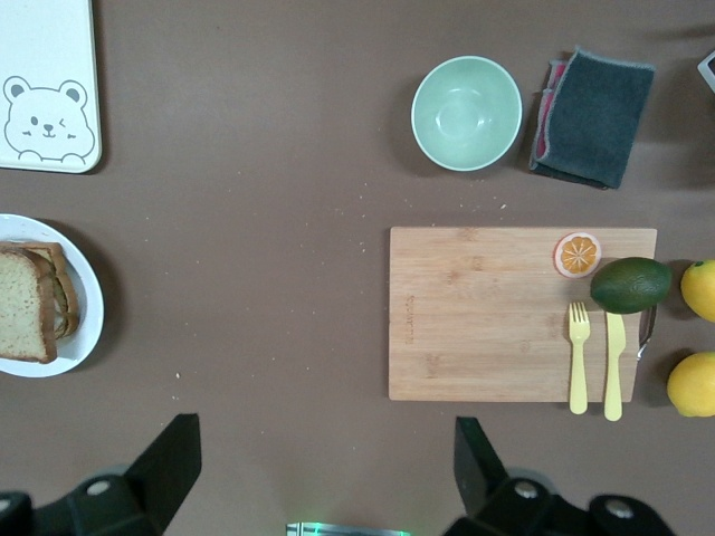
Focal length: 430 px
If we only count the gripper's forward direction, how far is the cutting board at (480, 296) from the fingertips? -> Something like 38.9 centimetres.
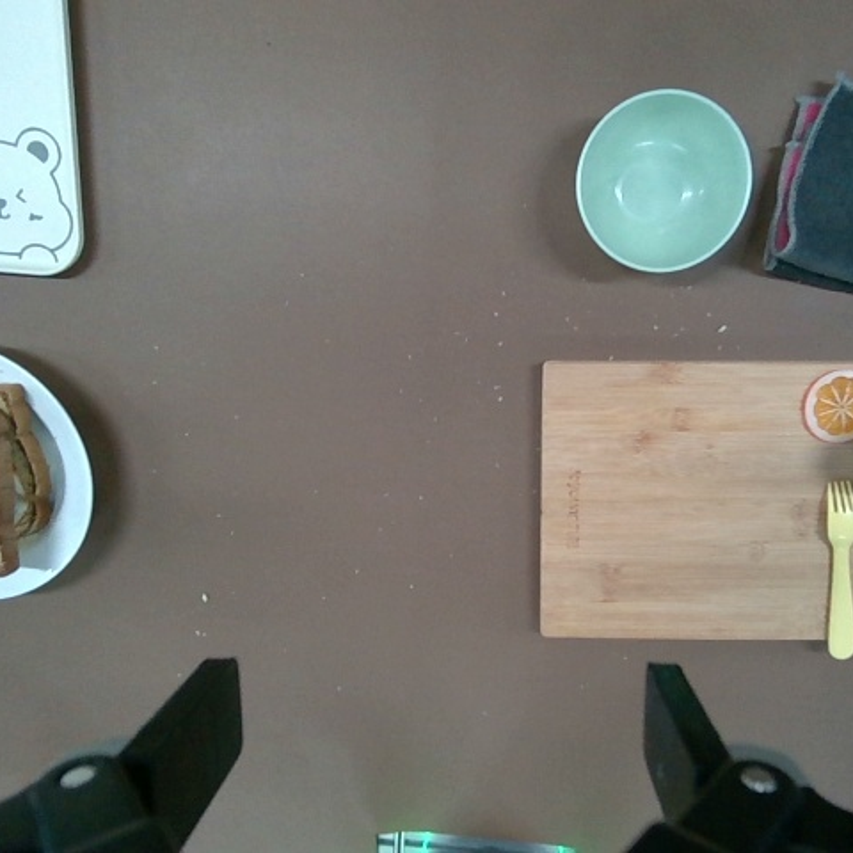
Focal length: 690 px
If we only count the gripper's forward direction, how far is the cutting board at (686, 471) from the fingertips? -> Something like 39.0 centimetres.
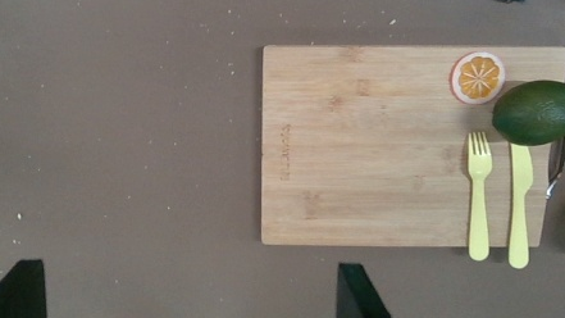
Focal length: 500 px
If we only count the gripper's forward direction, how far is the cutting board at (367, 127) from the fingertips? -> Something like 39.0 centimetres.
